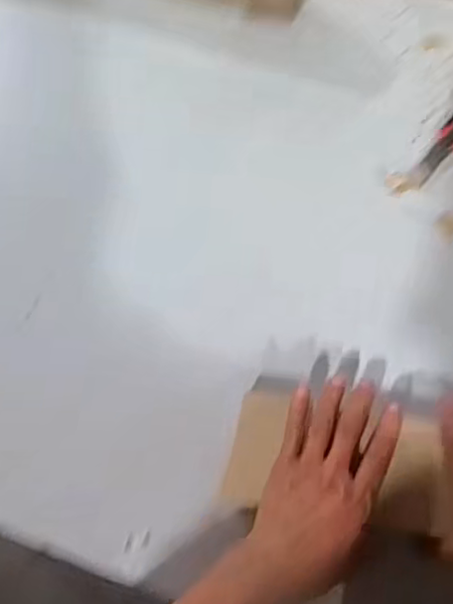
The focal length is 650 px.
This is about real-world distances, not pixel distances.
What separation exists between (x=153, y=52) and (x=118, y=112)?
3.31 inches

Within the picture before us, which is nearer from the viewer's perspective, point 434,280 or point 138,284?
point 434,280

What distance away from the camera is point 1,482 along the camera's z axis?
0.682 meters

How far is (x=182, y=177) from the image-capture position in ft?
2.476

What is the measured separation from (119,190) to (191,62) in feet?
0.566

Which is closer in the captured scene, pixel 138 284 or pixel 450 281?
pixel 450 281

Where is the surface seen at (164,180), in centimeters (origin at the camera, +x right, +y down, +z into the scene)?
(-7.1, -14.1, 75.2)

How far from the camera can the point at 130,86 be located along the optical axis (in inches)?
29.22

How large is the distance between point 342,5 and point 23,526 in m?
0.652

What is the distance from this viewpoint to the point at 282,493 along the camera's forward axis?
53.6 centimetres

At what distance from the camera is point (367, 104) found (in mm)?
713

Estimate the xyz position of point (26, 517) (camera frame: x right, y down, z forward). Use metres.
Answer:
(-0.194, 0.208, 0.686)

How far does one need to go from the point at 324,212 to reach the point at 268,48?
205mm

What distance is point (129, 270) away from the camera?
0.753 metres

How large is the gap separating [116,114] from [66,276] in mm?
192

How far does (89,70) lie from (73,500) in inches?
18.64

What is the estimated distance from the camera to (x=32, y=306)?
72.0cm

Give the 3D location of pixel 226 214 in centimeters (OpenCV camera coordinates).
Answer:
(0.0, -10.4, 76.2)

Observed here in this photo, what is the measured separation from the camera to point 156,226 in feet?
2.482

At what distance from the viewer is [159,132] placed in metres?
0.747

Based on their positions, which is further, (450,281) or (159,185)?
(159,185)
